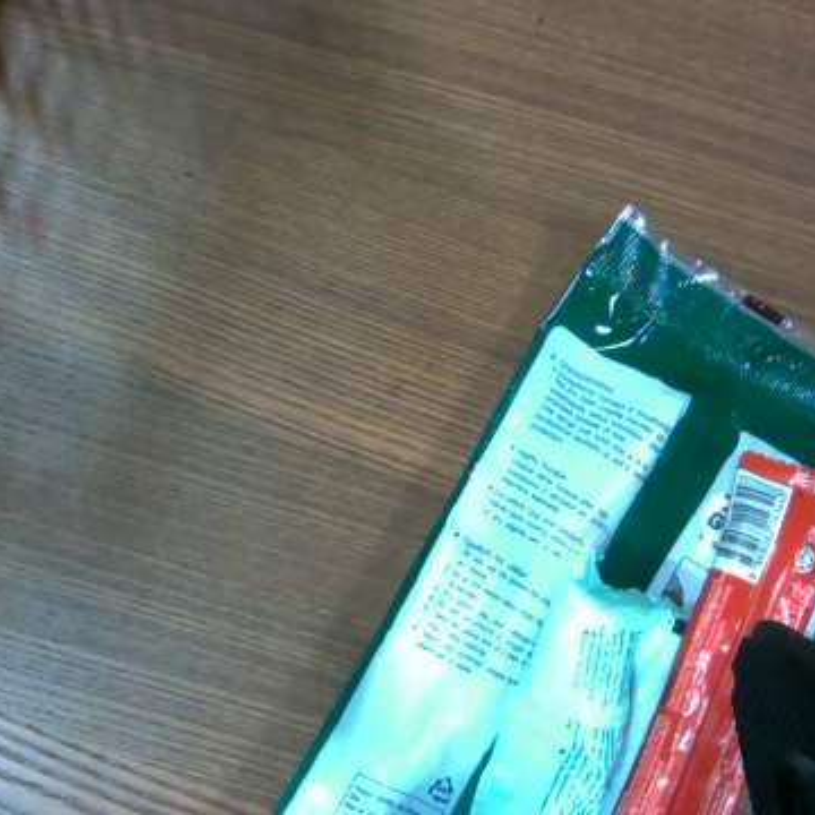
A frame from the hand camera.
Estimate the distance between the fingertips and the green packet. Use a full sentence.
Answer: From the end effector fingertips to the green packet it is 7.5 inches.
